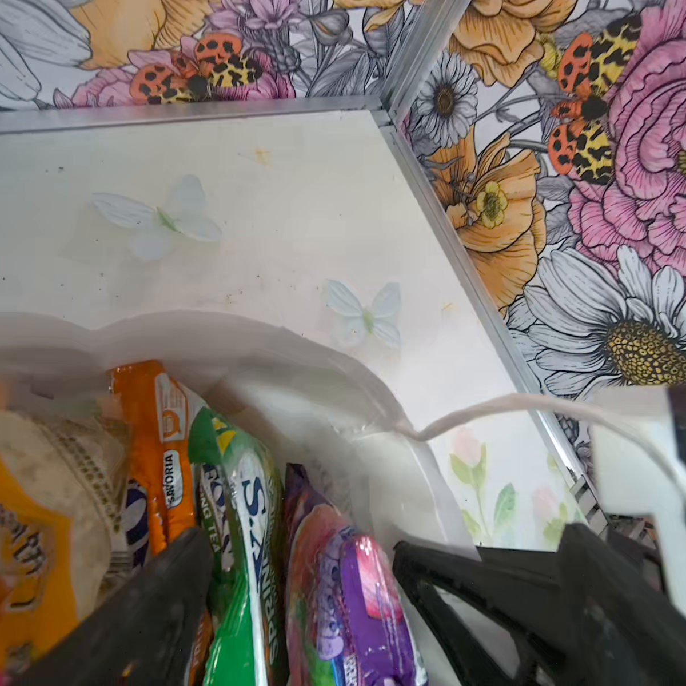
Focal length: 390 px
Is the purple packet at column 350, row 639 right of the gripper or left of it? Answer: Left
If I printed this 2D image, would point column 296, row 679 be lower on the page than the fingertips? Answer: Yes
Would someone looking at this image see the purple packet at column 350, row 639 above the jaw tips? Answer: No
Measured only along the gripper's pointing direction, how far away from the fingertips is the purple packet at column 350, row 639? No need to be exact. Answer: Roughly 16 mm
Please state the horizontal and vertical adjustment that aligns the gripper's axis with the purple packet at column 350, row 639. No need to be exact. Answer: Left 12 mm; down 67 mm
